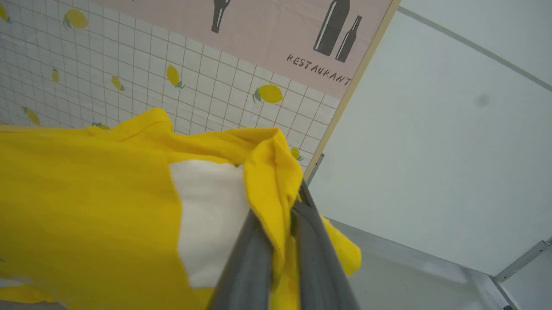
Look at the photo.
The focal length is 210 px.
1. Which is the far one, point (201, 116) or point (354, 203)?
point (354, 203)
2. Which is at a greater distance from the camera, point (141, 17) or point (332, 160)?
point (332, 160)
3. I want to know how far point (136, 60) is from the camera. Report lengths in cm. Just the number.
60.3
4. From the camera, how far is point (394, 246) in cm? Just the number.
106.1
